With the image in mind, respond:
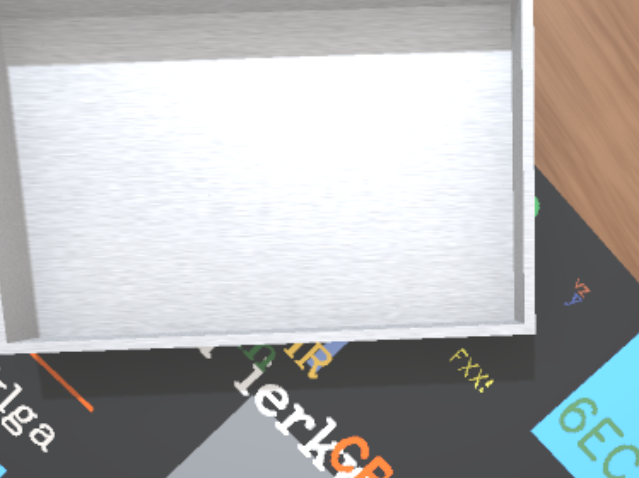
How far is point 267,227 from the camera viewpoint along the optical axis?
23.1 centimetres

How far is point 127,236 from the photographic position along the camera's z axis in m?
0.24

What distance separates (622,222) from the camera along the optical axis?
20.5cm

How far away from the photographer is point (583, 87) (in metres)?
0.21

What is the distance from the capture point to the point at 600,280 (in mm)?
204

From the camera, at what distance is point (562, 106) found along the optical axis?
0.21 m

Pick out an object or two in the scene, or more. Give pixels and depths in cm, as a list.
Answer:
- tray (252, 157): 23.5 cm
